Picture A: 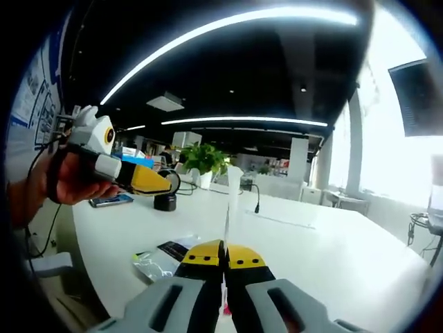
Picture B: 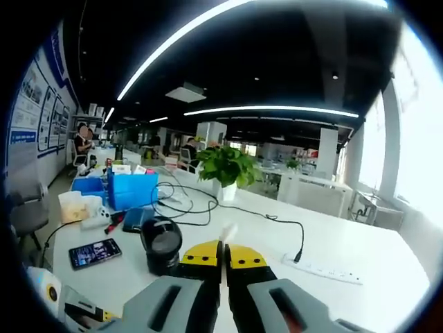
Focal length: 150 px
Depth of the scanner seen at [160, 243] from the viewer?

0.243 m

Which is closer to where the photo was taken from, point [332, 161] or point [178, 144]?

point [332, 161]

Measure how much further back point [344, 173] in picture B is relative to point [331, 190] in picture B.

3.169 m

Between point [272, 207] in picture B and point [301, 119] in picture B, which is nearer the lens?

point [272, 207] in picture B

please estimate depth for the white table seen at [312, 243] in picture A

0.332 m

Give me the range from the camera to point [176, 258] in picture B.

0.278 m

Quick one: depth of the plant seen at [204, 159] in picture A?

0.972 m

